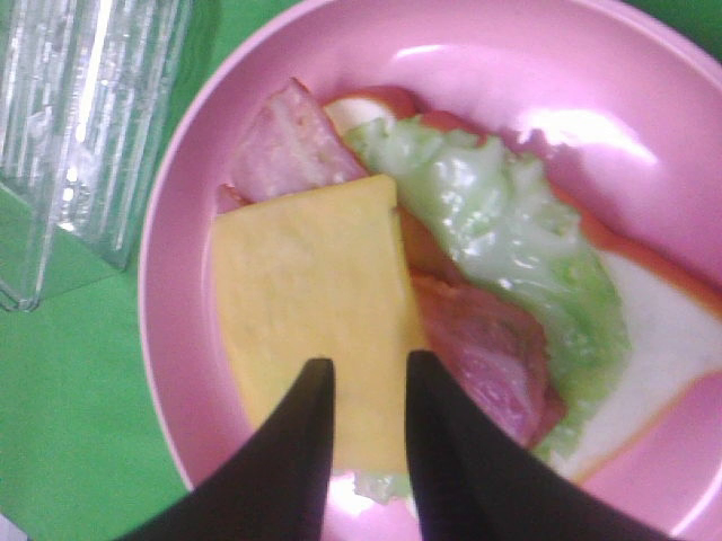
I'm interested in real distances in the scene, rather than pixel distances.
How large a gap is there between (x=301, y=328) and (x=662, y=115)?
107mm

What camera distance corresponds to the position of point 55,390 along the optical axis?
29.9cm

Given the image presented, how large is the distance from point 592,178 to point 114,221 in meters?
0.20

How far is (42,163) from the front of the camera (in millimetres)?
273

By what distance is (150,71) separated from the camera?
23.0 centimetres

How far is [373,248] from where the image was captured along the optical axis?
0.483 ft

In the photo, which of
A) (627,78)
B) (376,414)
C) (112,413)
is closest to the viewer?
(627,78)

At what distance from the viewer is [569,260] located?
0.446ft

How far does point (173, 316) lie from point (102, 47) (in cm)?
12.1

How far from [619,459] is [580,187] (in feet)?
0.25

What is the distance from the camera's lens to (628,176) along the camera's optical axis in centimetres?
14.5

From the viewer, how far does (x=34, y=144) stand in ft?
0.90

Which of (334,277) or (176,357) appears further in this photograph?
(176,357)

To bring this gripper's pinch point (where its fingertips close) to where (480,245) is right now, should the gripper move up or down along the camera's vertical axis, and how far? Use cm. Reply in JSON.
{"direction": "up", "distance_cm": 3.3}

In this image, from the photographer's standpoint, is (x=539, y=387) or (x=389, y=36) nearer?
(x=539, y=387)

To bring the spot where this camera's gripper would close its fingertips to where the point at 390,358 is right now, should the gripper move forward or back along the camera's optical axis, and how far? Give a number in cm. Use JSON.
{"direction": "forward", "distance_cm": 3.0}

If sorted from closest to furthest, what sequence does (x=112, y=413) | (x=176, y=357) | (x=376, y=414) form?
(x=376, y=414)
(x=176, y=357)
(x=112, y=413)

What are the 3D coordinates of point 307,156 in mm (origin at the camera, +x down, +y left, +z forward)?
(-28, 16, 165)

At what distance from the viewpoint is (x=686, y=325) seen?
12.9 centimetres

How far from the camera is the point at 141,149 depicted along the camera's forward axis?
0.784 feet

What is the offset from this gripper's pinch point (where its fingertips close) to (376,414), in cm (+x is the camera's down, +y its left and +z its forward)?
(1.5, -0.4, 3.7)

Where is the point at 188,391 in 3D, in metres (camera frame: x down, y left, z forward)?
(0.054, 0.065, 0.215)

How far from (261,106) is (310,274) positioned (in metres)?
0.06

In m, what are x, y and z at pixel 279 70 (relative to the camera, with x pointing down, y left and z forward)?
(-0.056, 0.026, 0.176)

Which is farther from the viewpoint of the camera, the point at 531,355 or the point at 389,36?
the point at 389,36

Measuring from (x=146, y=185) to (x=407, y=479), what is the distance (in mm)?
160

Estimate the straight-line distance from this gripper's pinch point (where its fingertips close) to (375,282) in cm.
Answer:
3.6
